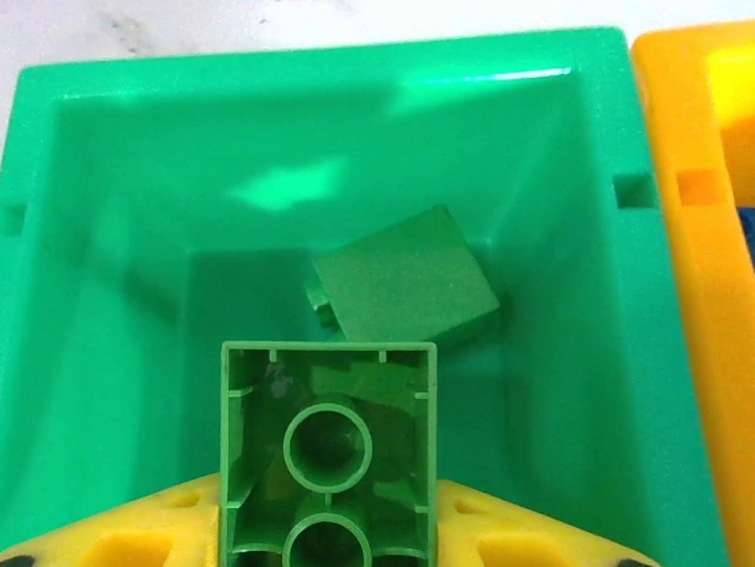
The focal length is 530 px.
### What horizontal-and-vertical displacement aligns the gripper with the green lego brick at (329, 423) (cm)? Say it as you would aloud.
right zero centimetres, then up two centimetres

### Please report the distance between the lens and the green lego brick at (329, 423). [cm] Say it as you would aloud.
nine centimetres

